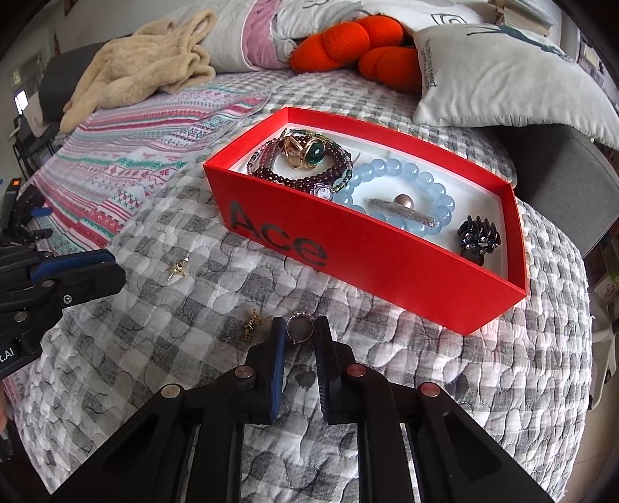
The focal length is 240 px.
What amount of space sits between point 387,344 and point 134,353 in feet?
0.48

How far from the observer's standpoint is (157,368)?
0.10m

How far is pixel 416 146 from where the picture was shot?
5.66 inches

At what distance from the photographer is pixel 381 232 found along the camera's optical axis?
9.7 centimetres

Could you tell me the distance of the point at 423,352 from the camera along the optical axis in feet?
0.38

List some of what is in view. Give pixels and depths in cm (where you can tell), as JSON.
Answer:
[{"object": "quilted bed", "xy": [150, 351], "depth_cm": 10.9}, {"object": "red box", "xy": [387, 280], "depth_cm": 12.1}, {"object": "round grey-stone ring", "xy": [300, 329]}]

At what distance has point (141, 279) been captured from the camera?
0.454 feet

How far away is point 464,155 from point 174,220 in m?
0.37

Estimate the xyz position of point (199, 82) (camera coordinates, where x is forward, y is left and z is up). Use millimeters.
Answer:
(567, 338, 540)

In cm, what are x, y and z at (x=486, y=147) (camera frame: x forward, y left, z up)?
(29.9, -30.0, 17.9)

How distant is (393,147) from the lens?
0.15 meters

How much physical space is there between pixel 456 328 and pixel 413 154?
118mm

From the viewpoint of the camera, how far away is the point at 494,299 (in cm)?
8.6

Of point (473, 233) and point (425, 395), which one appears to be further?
point (473, 233)

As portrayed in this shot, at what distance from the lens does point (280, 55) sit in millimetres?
565

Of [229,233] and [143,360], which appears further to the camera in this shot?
[229,233]

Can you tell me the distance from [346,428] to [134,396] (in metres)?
0.12

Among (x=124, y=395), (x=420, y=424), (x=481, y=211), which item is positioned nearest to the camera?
(x=420, y=424)
